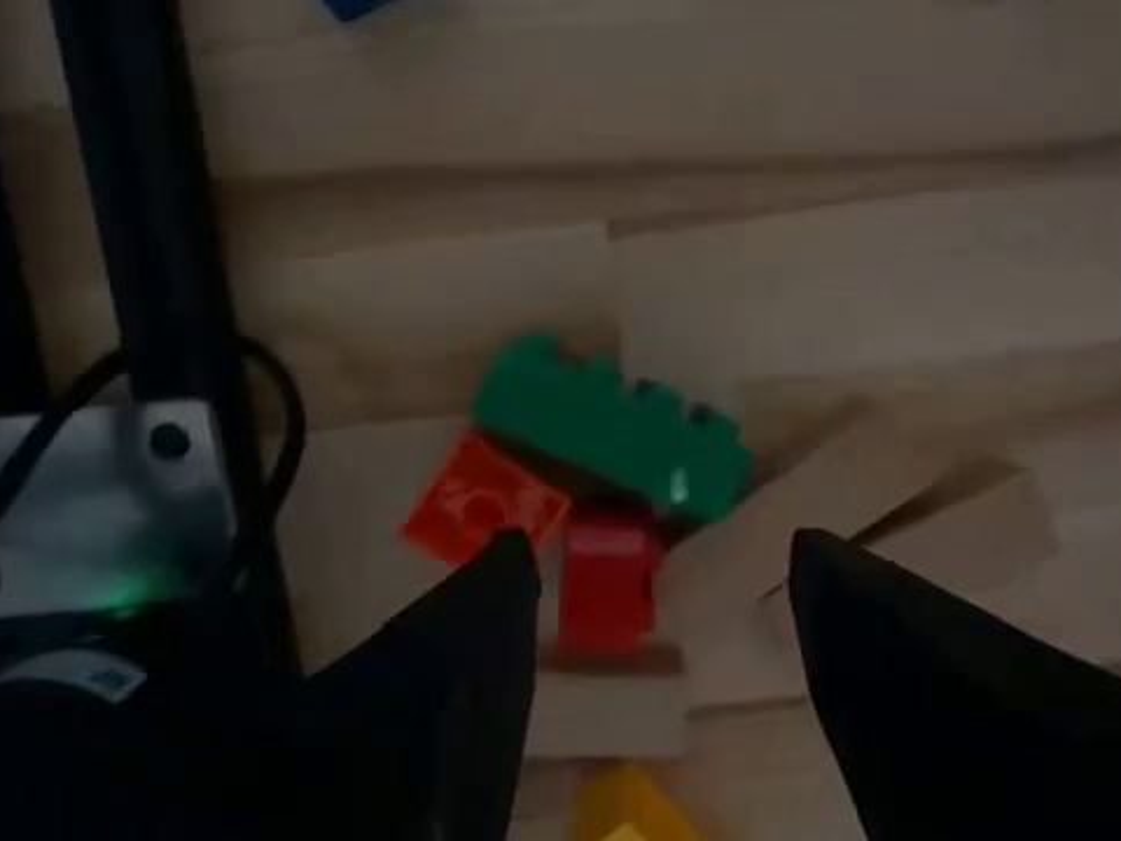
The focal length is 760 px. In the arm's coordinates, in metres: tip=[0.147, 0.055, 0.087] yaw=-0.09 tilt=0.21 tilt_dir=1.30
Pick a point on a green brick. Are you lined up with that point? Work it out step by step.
Green brick: at (659, 445)
Going straight down, the gripper lands at: (634, 468)
Error right in the picture ~ 0.006 m
Error up in the picture ~ 0.006 m
Picture right, in the arm's axes = (cos(yaw), sin(yaw)) = (cos(-0.09), sin(-0.09)) = (0.996, -0.090)
Picture up, in the arm's axes = (-sin(yaw), cos(yaw)) = (0.090, 0.996)
Move = error right * picture right + error up * picture up = 0.006 * (0.996, -0.090) + 0.006 * (0.090, 0.996) = (0.007, 0.005) m
Goal = tip + move = (0.147, 0.055) + (0.007, 0.005) = (0.154, 0.060) m
Length of the move = sqrt(0.007**2 + 0.005**2) = 0.009 m
Lined up (within 0.02 m)? 0.009 < 0.02, so yes
